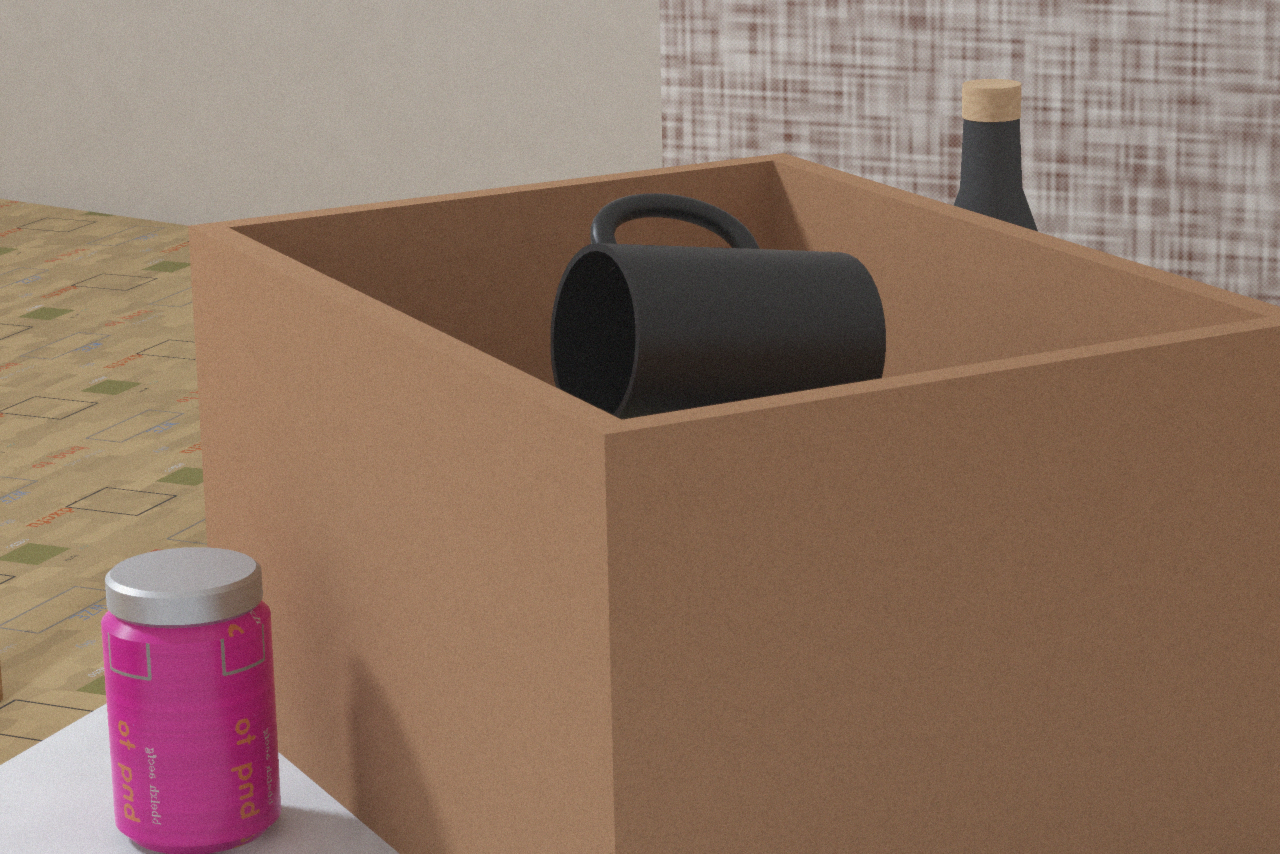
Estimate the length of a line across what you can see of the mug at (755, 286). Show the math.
True size ≈ 12.7 cm
Edge pixels: (551, 319), (866, 269)
Apparent size = √((866 − 551)² + (319 − 269)²) = 319 px
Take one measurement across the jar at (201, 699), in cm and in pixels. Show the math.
True size ≈ 6.6 cm
Edge pixels: (107, 706), (274, 695)
Apparent size = √((274 − 107)² + (706 − 695)²) = 167 px
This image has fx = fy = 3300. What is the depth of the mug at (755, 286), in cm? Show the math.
Depth = focal length × true size ÷ apparent size = 3300 × 12.7 ÷ 319 = 131.4 cm
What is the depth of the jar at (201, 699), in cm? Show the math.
Depth = focal length × true size ÷ apparent size = 3300 × 6.6 ÷ 167 = 130.4 cm
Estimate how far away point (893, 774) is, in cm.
118.8
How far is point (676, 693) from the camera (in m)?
1.14
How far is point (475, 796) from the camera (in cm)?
124.4
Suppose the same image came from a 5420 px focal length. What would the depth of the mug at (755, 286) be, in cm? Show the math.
Depth = focal length × true size ÷ apparent size = 5420 × 12.7 ÷ 319 = 215.8 cm
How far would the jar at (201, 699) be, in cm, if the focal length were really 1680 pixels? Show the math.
Depth = focal length × true size ÷ apparent size = 1680 × 6.6 ÷ 167 = 66.4 cm
